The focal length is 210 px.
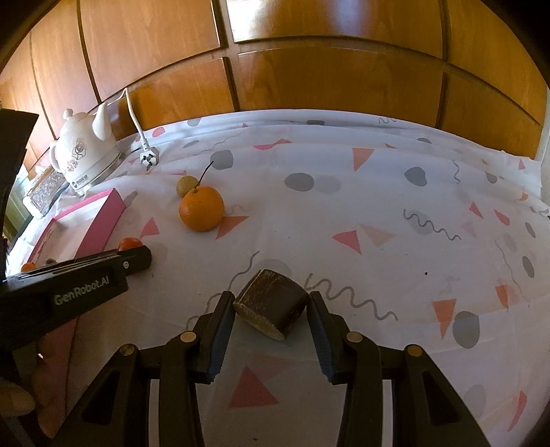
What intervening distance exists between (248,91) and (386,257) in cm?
34.6

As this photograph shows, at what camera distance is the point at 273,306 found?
0.099 metres

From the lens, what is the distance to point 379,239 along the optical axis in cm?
15.3

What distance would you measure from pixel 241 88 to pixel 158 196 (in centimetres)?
24.9

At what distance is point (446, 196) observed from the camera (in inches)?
6.82

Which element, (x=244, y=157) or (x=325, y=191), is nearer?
(x=325, y=191)

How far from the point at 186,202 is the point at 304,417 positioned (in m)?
0.175

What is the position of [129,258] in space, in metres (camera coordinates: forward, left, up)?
(0.125, 0.099, -0.013)

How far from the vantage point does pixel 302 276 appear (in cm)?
14.2

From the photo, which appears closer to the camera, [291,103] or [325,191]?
[325,191]

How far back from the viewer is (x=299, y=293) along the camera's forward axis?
0.106 meters

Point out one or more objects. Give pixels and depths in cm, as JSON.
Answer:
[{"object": "dark chunk", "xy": [272, 309], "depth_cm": 9.8}]

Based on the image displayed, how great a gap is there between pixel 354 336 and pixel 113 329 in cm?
16.4

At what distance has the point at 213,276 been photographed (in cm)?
14.7

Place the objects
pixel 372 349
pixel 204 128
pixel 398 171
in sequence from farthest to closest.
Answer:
pixel 204 128 → pixel 398 171 → pixel 372 349

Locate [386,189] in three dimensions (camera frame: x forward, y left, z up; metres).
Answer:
(0.190, -0.119, 0.052)

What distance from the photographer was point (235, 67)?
0.274 metres

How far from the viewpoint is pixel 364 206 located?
0.179 meters
